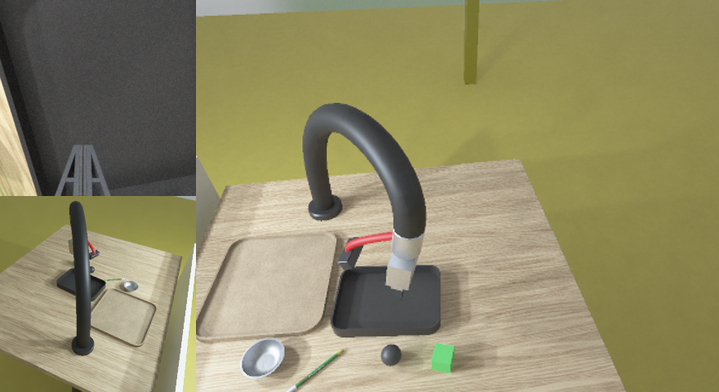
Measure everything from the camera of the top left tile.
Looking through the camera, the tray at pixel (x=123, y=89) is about 0.191 metres away.
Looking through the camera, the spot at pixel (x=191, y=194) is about 0.200 metres away.
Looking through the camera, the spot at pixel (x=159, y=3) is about 0.174 metres away.
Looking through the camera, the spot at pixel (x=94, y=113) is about 0.195 metres away.
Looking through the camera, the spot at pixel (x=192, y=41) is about 0.185 metres away.
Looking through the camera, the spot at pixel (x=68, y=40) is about 0.176 metres away.
